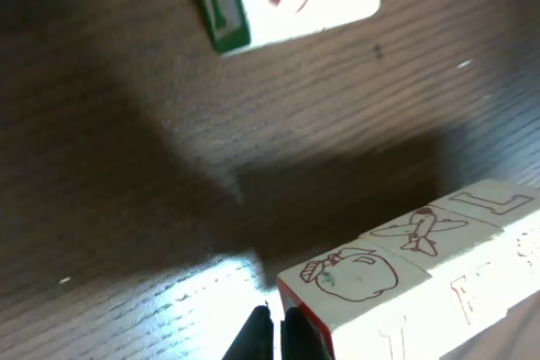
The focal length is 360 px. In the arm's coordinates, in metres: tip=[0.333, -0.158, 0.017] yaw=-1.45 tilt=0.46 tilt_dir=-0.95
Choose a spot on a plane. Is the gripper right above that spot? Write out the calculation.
Plane: at (423, 225)
Spot straight below the gripper: (245, 285)
Offset right in the image ≈ 0.049 m
Offset up in the image ≈ 0.022 m
Image right, in the arm's axes = (cos(yaw), sin(yaw)) = (cos(-1.45), sin(-1.45)) = (0.121, -0.993)
Image up, in the arm's axes = (-sin(yaw), cos(yaw)) = (0.993, 0.121)
Move = offset right × image right + offset up × image up = 0.049 × (0.121, -0.993) + 0.022 × (0.993, 0.121) = (0.028, -0.046) m
Goal = tip + move = (0.333, -0.158) + (0.028, -0.046) = (0.361, -0.204) m
Length of the move = √(0.028² + (-0.046)²) = 0.054 m
Lined up (within 0.02 m)? 0.054 ≥ 0.02, so no
